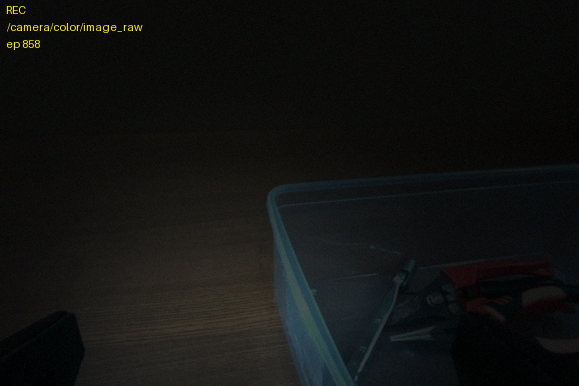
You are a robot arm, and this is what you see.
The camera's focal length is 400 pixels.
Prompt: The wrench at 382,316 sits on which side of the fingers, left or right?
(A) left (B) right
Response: (B) right

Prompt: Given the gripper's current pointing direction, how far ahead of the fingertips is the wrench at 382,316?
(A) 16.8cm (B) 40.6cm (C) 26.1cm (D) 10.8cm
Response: (A) 16.8cm

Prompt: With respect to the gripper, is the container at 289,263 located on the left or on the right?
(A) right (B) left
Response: (A) right

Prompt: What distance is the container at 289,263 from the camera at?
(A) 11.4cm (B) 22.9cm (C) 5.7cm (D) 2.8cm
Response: (B) 22.9cm

